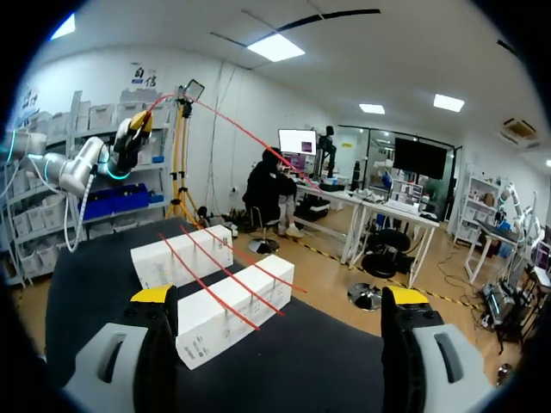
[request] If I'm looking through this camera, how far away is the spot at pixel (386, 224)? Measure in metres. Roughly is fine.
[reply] 2.55m
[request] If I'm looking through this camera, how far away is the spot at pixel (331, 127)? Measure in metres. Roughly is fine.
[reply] 3.20m
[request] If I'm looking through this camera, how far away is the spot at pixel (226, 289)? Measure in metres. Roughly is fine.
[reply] 0.28m
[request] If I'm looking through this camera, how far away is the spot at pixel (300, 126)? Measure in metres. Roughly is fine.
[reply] 4.11m
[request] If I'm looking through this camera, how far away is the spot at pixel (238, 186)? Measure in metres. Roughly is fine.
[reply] 3.17m
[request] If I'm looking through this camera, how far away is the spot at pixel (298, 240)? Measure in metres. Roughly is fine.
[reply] 2.42m
